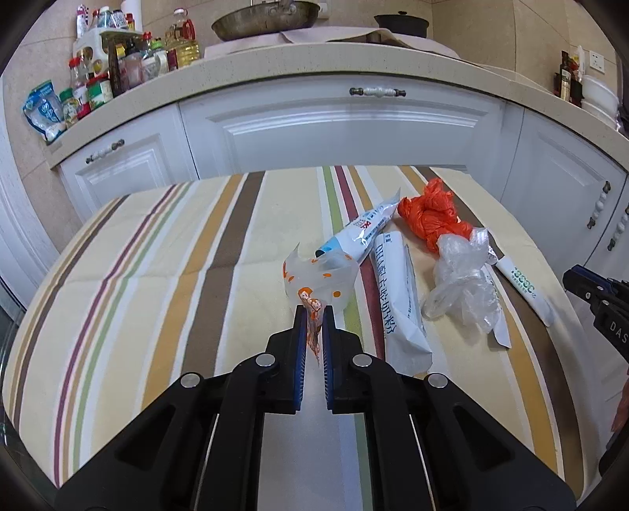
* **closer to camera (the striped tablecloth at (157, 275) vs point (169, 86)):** The striped tablecloth at (157, 275).
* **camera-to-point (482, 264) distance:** 14.3 cm.
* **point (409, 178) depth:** 34.5 cm.
